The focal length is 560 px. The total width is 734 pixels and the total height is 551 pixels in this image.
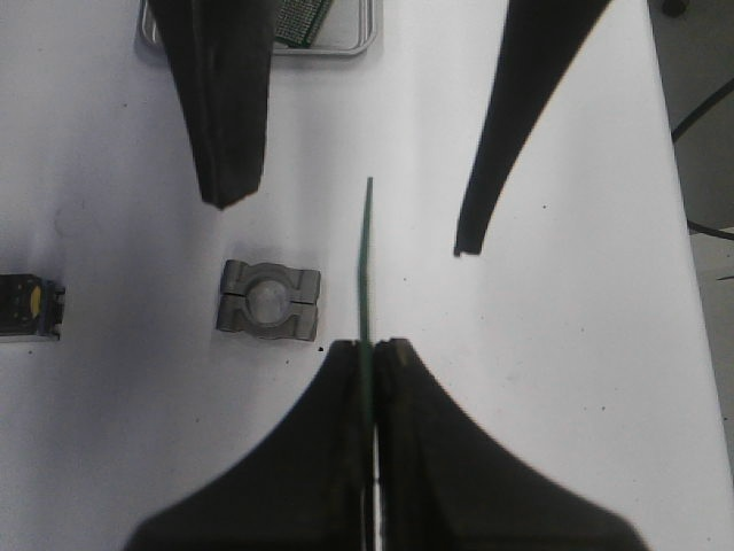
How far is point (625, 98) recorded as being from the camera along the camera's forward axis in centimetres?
34.7

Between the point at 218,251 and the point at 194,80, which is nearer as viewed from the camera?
the point at 194,80

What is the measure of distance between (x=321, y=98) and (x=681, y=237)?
0.740 feet

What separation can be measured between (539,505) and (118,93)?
351 mm

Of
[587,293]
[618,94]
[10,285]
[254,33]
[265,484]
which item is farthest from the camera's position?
[618,94]

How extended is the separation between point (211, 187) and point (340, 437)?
0.076m

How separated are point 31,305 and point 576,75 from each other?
1.082 feet

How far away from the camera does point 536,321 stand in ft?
1.013

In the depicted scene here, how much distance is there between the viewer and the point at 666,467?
28.9 centimetres

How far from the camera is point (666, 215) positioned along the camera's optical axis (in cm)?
32.7

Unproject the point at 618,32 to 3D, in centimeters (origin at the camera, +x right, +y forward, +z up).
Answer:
(15.9, 36.1, 13.8)

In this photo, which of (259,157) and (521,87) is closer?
(521,87)

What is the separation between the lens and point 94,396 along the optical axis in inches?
11.57

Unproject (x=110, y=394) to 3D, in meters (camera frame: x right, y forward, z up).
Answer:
(-0.134, 0.294, -0.075)

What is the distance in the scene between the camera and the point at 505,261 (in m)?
0.318

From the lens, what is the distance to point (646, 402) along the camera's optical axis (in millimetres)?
298

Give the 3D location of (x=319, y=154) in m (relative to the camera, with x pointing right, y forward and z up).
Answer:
(-0.029, 0.335, 0.057)

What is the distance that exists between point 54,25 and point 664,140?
0.383m

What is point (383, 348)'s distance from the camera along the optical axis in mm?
117

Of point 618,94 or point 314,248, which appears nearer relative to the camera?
point 314,248

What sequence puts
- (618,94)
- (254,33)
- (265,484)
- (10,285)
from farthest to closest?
1. (618,94)
2. (10,285)
3. (254,33)
4. (265,484)

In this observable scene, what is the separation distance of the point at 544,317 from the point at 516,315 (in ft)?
0.049

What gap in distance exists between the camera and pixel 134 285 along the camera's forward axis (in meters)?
0.311
